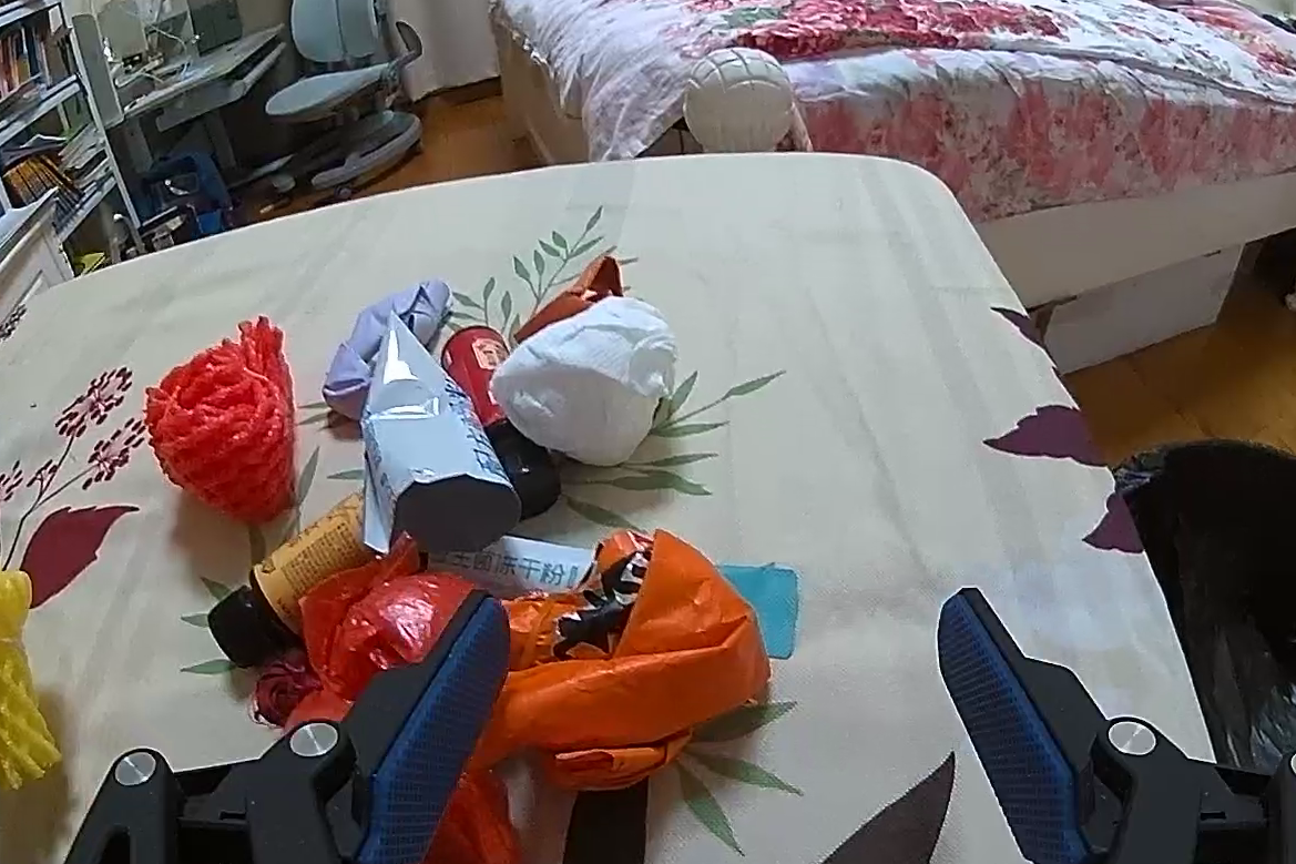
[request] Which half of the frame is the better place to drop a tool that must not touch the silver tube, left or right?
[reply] right
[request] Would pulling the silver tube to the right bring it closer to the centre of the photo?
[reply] yes
